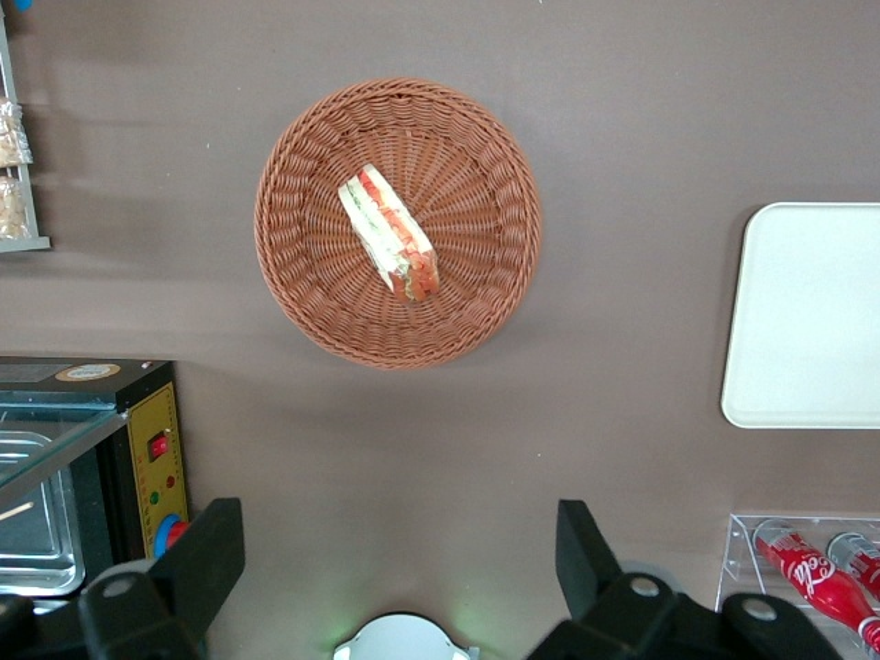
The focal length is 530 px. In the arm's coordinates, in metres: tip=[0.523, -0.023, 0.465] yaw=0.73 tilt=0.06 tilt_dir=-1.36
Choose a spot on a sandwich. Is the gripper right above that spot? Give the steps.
Sandwich: pixel (391, 250)
Where the gripper would land: (442, 297)
Offset right in the image ≈ -0.042 m
Offset up in the image ≈ 0.059 m
Image right, in the arm's axes = (cos(yaw), sin(yaw)) = (cos(0.73), sin(0.73)) = (0.745, 0.667)
Image up, in the arm's axes = (-sin(yaw), cos(yaw)) = (-0.667, 0.745)
Move = offset right · image right + offset up · image up = -0.042 · (0.745, 0.667) + 0.059 · (-0.667, 0.745) = (-0.071, 0.016) m
New position = tip + move = (0.523, -0.023) + (-0.071, 0.016) = (0.452, -0.007) m
Length of the move = √((-0.071)² + 0.016²) = 0.073 m
Lined up (within 0.02 m)? 0.073 ≥ 0.02, so no
